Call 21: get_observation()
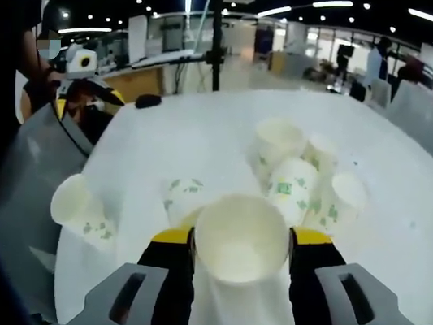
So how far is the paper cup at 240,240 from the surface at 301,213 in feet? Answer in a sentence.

The paper cup at 240,240 and the surface at 301,213 sit about 0.3 ft from each other.

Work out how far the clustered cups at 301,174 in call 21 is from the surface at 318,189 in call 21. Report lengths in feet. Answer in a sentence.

A string stretched from the clustered cups at 301,174 in call 21 to the surface at 318,189 in call 21 would measure 0.1 ft.

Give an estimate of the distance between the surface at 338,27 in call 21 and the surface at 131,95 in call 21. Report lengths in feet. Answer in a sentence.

From the surface at 338,27 in call 21 to the surface at 131,95 in call 21 it is 19.3 ft.

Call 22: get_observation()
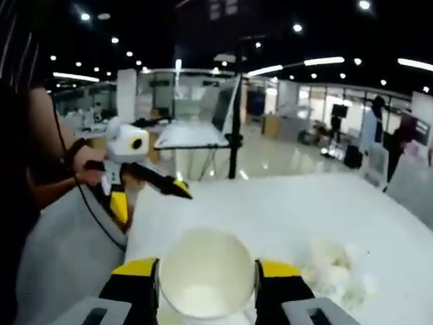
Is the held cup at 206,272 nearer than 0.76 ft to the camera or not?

Yes

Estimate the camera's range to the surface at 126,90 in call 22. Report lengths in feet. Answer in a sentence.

The surface at 126,90 in call 22 has a depth from the camera of 17.8 ft.

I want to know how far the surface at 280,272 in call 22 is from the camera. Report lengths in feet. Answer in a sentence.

In camera coordinates, the surface at 280,272 in call 22 has a depth of 0.3 ft.

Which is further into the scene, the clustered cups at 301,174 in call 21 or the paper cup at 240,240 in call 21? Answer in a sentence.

When the clustered cups at 301,174 in call 21 and the paper cup at 240,240 in call 21 are compared by camera distance, the farther is the clustered cups.

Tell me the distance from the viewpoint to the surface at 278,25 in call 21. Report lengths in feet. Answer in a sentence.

The distance from the camera to the surface at 278,25 in call 21 is 12.9 ft.

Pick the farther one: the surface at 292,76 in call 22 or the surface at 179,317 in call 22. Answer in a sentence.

As for the surface at 292,76 in call 22 and the surface at 179,317 in call 22, the farther away is the surface at 292,76 in call 22.

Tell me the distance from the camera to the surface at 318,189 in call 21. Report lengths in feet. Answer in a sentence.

The surface at 318,189 in call 21 sits 0.6 ft from the camera.

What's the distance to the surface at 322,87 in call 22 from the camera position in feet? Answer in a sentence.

The surface at 322,87 in call 22 sits 15.5 ft from the camera.

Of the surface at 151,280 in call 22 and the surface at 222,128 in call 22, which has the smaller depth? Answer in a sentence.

Of the surface at 222,128 in call 22 and the surface at 151,280 in call 22, the one nearer the lens is the surface at 151,280 in call 22.

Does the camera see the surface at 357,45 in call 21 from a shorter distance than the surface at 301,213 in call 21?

No

